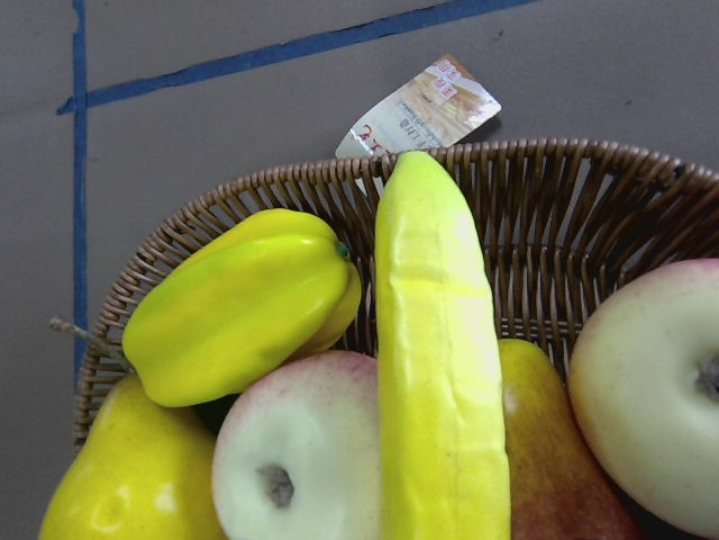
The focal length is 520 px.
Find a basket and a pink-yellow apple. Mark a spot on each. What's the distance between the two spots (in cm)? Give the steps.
Basket: at (578, 216), depth ~ 20.2 cm
Pink-yellow apple: at (645, 354), depth ~ 14.1 cm
Difference across the image ~ 4.4 cm
Depth difference = 20.2 - 14.1 = 6.1 cm
Distance = sqrt(difference across the image**2 + depth difference**2) = sqrt(4.4**2 + 6.1**2) = 7.5 cm
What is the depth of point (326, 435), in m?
0.168
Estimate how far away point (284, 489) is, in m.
0.169
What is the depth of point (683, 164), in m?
0.174
